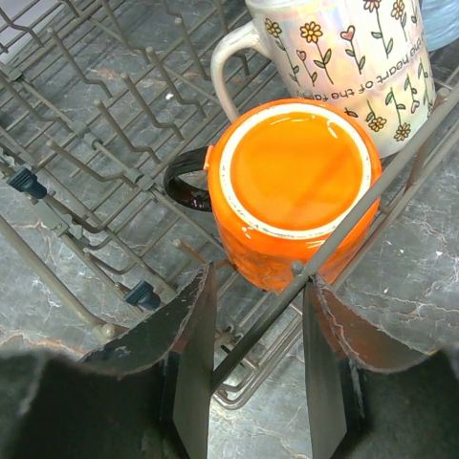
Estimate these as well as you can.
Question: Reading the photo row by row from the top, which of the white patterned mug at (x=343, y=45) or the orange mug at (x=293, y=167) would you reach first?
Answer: the white patterned mug

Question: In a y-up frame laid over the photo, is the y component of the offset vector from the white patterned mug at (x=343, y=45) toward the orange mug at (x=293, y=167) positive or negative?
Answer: negative

